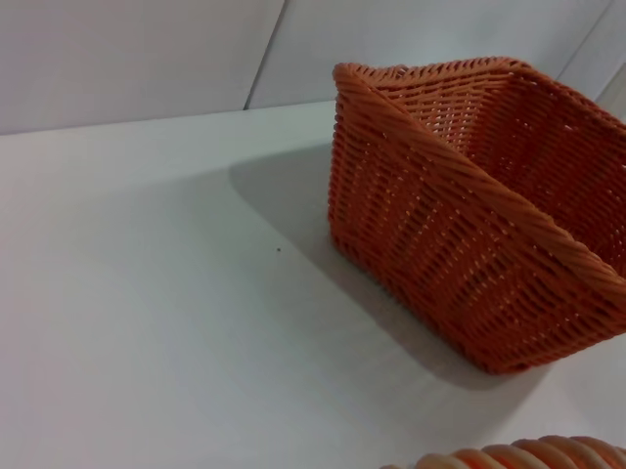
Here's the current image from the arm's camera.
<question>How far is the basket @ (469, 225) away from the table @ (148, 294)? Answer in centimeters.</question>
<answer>Just about 15 centimeters.</answer>
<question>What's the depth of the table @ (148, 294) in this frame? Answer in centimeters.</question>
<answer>27 centimeters from the camera.</answer>
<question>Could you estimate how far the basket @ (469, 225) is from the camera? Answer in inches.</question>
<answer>Its depth is about 11 inches.</answer>
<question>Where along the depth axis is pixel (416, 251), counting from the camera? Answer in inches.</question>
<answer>Maybe 12 inches.</answer>
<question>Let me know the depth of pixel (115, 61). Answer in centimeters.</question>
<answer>Depth: 33 centimeters.</answer>
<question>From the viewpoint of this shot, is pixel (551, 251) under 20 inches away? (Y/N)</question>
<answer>Y</answer>
